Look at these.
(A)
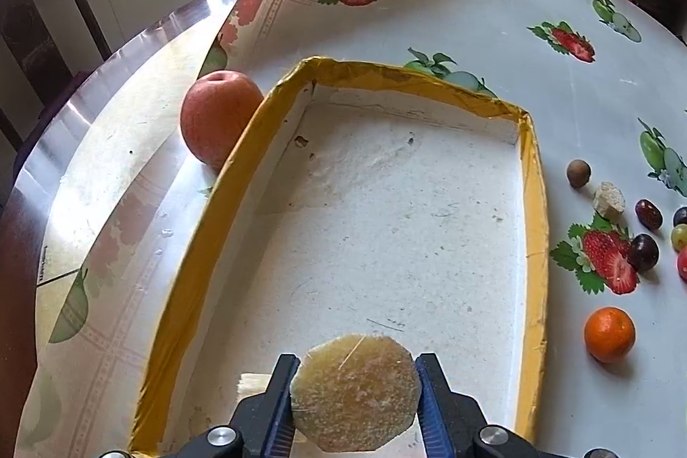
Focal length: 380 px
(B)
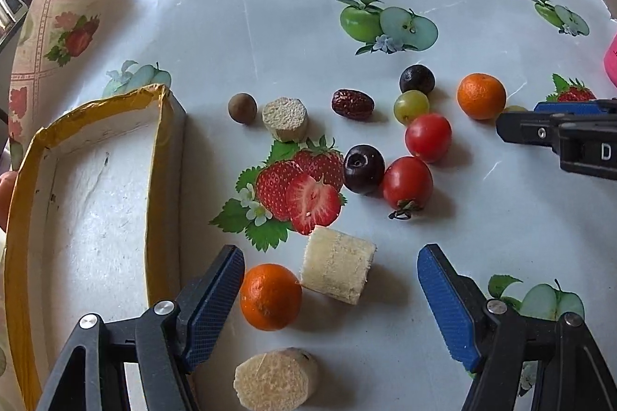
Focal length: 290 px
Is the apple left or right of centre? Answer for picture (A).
left
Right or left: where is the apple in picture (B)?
right
